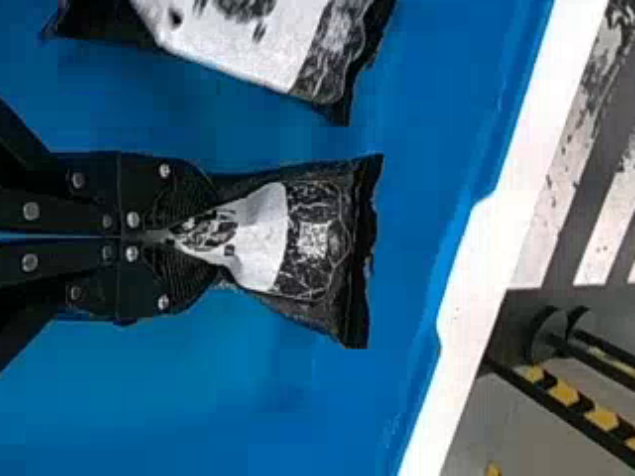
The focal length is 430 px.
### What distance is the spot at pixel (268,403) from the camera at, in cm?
about 28.8 centimetres

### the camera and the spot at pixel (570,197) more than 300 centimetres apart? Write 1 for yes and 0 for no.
0

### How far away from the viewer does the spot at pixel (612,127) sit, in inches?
about 72.4 inches

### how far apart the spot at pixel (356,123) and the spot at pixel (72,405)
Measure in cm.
about 21.1 centimetres

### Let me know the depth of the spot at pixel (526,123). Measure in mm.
about 322 millimetres

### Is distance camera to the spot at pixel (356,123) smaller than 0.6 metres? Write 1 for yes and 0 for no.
1

